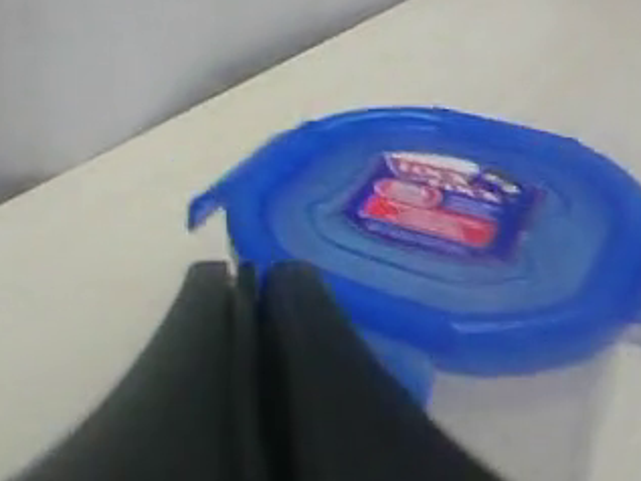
camera to pixel <170, 385> distance pls
Reply in plain English.
Answer: Approximately 92 millimeters.
Work out how much farther pixel <455, 336> lies from the camera than pixel <324, 320> does. Reply in plain English.
Answer: 63 millimeters.
Report the depth value at pixel <601, 257>. Reply in plain English.
Answer: Looks like 185 millimeters.
Does the camera see pixel <235, 134> at a greater distance than pixel <71, 415>?
Answer: yes
Compute the norm of the vector from pixel <601, 257> to pixel <235, 134>. Reply in plain English.
Answer: Close to 429 millimeters.
Camera distance of pixel <168, 17>? Reply in plain English.
Answer: The depth is 590 millimeters.
